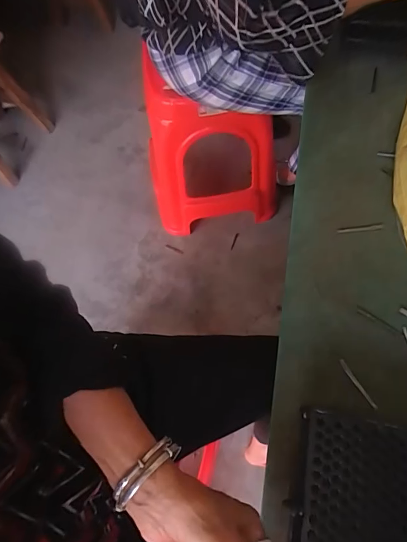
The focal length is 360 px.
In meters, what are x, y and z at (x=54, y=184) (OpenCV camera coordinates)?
(-0.575, -0.335, 1.456)

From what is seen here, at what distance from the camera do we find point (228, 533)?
26.2cm

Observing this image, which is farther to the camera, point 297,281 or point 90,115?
point 90,115

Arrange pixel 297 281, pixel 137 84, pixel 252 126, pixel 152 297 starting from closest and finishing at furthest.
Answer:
pixel 297 281, pixel 252 126, pixel 152 297, pixel 137 84

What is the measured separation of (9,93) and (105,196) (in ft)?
1.609

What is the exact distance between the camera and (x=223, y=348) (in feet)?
1.828

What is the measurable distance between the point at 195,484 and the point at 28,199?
137.7 centimetres

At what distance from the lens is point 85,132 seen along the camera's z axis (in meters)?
1.533

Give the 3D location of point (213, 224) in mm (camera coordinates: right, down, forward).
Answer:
(37, -157, 1253)

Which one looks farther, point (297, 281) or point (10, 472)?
point (297, 281)

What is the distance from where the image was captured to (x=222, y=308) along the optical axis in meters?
1.119

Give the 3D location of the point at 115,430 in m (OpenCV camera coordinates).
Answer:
(-0.070, 0.128, 0.291)

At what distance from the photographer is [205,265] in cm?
118.9

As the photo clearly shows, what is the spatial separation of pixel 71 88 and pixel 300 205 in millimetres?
1541

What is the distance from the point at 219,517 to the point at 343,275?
33.8 cm

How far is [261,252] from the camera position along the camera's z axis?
1.170 metres

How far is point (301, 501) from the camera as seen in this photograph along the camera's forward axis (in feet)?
1.061

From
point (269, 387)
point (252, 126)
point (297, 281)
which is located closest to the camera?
point (297, 281)

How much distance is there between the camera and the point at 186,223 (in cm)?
119.7

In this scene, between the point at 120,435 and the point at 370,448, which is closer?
the point at 120,435

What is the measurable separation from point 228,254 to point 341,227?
2.264ft

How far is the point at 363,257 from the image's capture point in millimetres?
502

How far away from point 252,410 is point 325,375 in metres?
0.154
